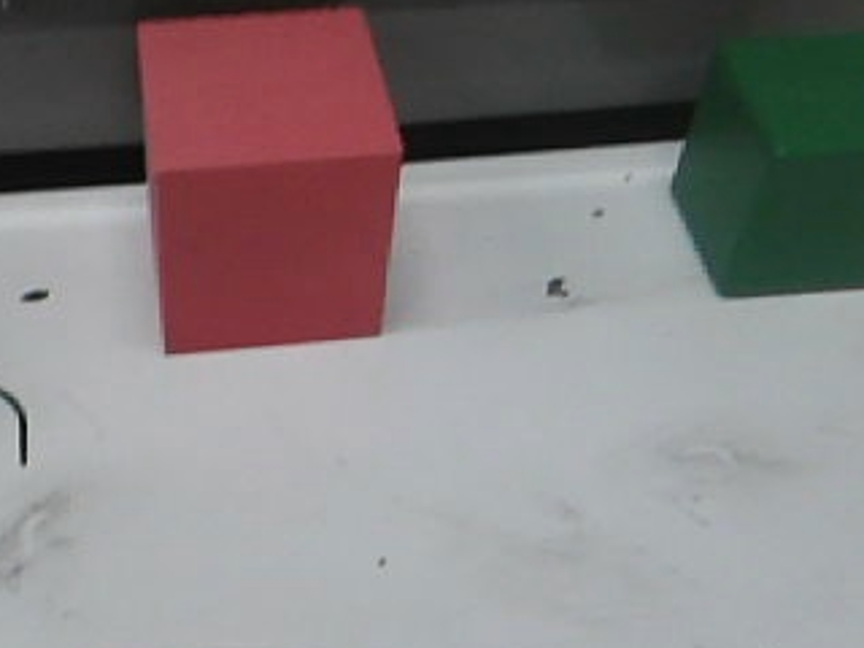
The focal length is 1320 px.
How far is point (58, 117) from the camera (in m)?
0.380
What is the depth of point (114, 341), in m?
0.356
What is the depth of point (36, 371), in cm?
34.9
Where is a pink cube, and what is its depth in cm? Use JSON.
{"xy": [274, 144], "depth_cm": 31.0}
